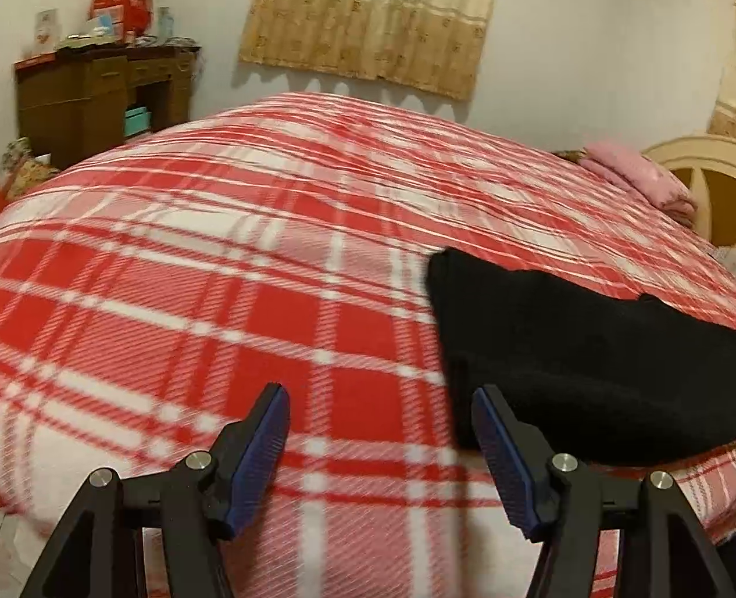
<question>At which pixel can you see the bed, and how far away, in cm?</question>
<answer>(200,302), 15.2 cm</answer>
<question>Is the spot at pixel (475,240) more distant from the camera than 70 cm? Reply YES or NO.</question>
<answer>NO.</answer>
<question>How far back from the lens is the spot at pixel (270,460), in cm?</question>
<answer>Around 9.2 cm.</answer>
